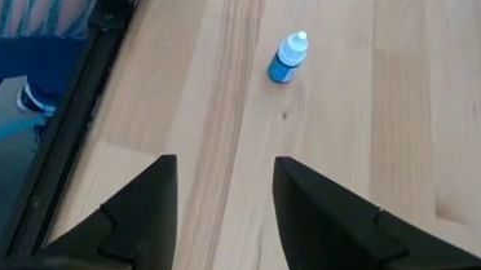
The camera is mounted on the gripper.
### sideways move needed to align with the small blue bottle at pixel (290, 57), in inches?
2.2 in right.

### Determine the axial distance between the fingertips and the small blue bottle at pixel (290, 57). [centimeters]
18.3 cm.

